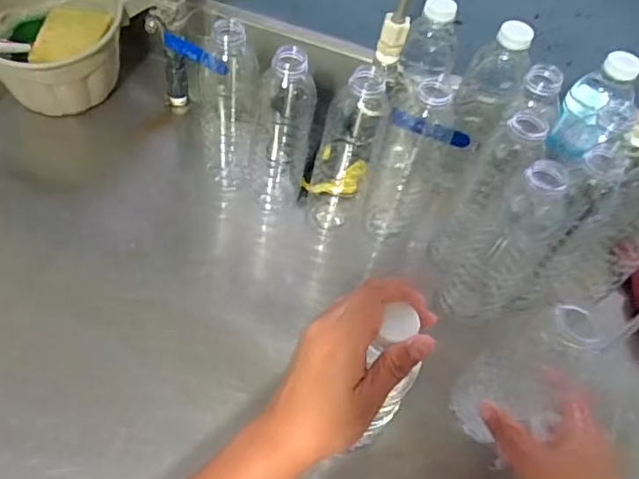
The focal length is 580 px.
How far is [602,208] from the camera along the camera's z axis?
608mm

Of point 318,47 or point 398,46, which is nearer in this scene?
point 398,46

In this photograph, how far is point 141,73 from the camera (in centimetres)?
80.0

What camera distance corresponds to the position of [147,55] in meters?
0.809

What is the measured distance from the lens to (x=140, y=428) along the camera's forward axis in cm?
51.2

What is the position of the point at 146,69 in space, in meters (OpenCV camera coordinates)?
(-0.247, -0.242, 0.808)

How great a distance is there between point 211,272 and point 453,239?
10.37 inches

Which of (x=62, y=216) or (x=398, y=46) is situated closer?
(x=398, y=46)

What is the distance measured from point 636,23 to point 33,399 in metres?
0.731

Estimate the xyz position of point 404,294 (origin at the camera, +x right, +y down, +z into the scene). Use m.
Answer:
(0.053, 0.035, 0.369)

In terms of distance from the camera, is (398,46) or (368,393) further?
(398,46)

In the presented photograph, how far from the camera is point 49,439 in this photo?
0.497 m

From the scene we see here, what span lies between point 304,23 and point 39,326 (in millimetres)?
522

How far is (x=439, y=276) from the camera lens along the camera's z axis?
647mm

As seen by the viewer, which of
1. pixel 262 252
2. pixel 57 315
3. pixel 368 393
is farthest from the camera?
pixel 262 252

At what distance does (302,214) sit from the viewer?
678 mm

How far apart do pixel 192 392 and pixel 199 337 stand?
0.062 metres

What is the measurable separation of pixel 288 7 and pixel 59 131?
0.350 meters

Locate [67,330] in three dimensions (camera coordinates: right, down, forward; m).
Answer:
(-0.255, 0.093, 0.567)

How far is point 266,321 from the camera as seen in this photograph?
596 mm

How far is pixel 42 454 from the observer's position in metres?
0.487

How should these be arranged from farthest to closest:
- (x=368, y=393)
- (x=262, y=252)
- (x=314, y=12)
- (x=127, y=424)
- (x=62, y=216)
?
(x=314, y=12)
(x=262, y=252)
(x=62, y=216)
(x=127, y=424)
(x=368, y=393)

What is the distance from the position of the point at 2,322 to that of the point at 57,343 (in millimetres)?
61
